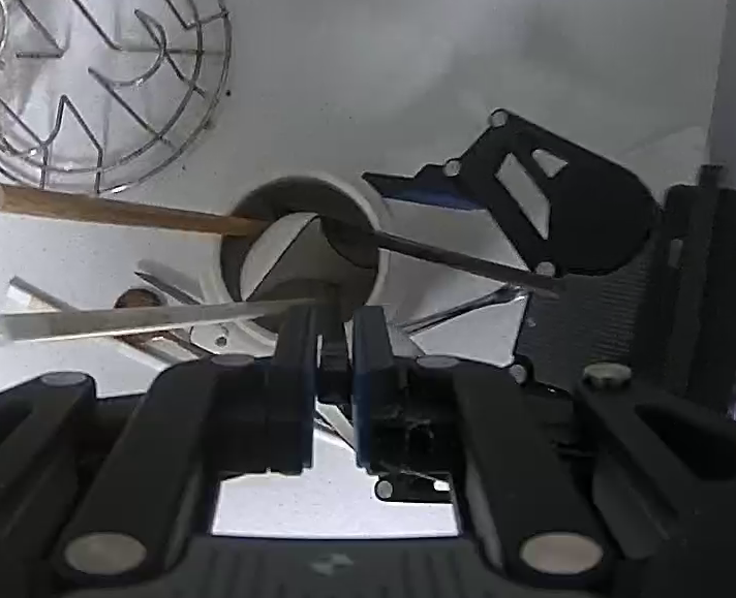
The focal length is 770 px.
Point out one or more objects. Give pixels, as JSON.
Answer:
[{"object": "white chopstick", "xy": [131, 320]}]

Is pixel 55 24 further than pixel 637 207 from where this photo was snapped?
Yes

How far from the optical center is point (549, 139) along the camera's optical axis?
294mm

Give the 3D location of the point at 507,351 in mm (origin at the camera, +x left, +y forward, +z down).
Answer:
(-75, 415, 30)

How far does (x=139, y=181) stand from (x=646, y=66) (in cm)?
30.3

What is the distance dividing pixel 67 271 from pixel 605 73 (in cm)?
32.7

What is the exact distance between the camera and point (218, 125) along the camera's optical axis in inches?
16.25

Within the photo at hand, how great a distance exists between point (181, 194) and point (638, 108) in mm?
267

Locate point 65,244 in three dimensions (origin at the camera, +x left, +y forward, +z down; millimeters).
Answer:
(166, 406, -26)

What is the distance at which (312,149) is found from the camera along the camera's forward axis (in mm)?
415

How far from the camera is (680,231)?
207mm

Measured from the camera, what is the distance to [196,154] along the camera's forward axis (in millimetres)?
412

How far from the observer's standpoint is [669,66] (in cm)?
43.0

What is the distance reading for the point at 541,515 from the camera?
72mm

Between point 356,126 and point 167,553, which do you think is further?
point 356,126

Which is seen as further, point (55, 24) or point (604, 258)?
point (55, 24)

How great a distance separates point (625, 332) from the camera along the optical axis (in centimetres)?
26.5

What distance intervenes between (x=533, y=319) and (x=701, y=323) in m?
0.090
